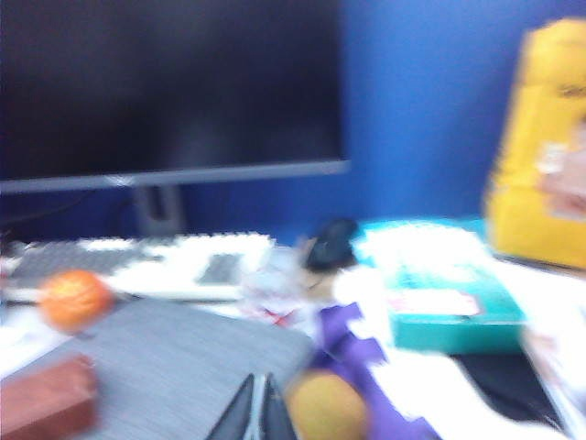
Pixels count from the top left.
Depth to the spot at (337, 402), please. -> Approx. 308 millimetres
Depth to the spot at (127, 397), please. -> Approx. 351 millimetres
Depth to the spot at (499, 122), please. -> Approx. 617 millimetres
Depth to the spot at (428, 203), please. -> Approx. 669 millimetres
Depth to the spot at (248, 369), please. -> Approx. 372 millimetres
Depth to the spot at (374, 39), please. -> Approx. 596 millimetres
